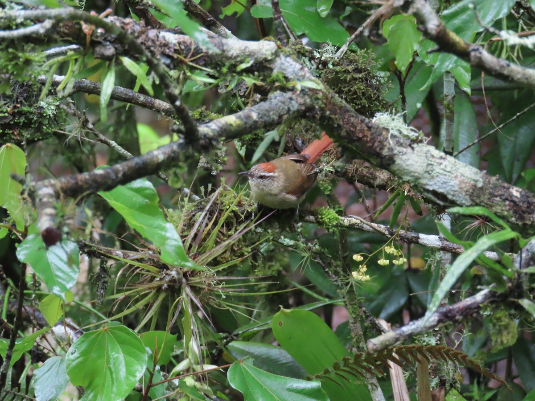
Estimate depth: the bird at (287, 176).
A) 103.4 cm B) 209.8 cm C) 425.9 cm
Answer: A
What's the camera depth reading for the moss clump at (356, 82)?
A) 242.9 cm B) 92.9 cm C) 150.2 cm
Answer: B
